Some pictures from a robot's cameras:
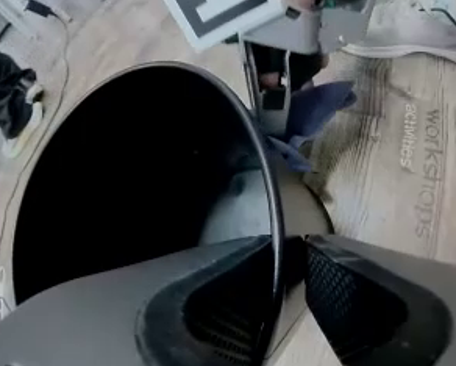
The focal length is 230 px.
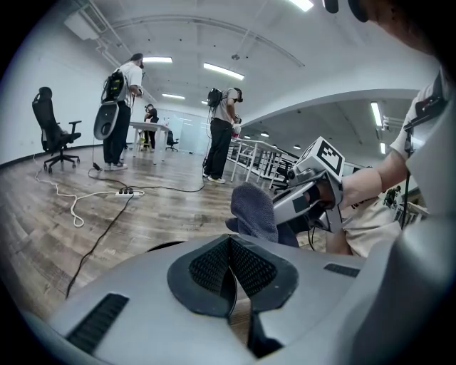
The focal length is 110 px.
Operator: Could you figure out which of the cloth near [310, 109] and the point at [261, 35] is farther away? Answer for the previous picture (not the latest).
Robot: The cloth near [310, 109] is farther.
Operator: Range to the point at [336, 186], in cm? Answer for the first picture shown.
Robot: Depth: 30.8 centimetres.
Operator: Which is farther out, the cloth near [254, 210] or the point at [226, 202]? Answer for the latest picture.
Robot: I'd go with the point at [226, 202].
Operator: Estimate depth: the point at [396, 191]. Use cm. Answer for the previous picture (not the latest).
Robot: Estimated at 26.6 centimetres.
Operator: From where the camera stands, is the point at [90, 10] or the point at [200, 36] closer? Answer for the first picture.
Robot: The point at [200, 36] is the nearer one.
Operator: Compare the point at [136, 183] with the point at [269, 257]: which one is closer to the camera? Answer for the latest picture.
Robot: The nearer one is the point at [269, 257].
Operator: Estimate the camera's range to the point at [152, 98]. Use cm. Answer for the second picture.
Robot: 370.2 centimetres.
